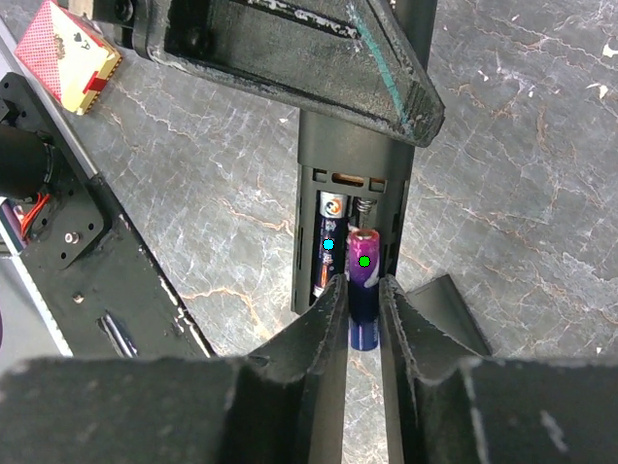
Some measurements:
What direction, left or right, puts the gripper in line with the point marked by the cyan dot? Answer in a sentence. Compared with the jaws, the point marked by the cyan dot is off to the left.
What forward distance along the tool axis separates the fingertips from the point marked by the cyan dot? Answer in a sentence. To be level with the point marked by the cyan dot, the gripper must still advance 0.4 inches.
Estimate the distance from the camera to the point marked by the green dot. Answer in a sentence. Relative to the camera, the point marked by the green dot sits at a depth of 5.4 inches.
